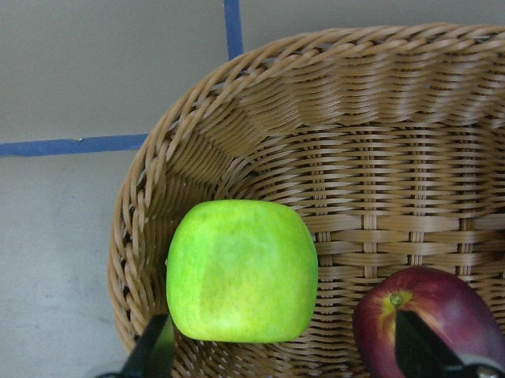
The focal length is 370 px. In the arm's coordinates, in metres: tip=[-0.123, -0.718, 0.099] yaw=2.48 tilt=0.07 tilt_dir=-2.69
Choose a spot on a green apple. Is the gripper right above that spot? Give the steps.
Green apple: pixel (242, 261)
Spot straight below the gripper: (277, 304)
Gap right in the image: about -0.016 m
Gap up in the image: about 0.023 m
Image right, in the arm's axes = (cos(yaw), sin(yaw)) = (cos(2.48), sin(2.48)) = (-0.789, 0.614)
Image up, in the arm's axes = (-sin(yaw), cos(yaw)) = (-0.614, -0.789)
Move = gap right * image right + gap up * image up = -0.016 * (-0.789, 0.614) + 0.023 * (-0.614, -0.789) = (-0.001, -0.028) m
Goal = tip + move = (-0.123, -0.718) + (-0.001, -0.028) = (-0.124, -0.746) m
Distance to move = sqrt((-0.001)^2 + (-0.028)^2) = 0.028 m
Lined up (within 0.02 m)? 0.028 >= 0.02, so no
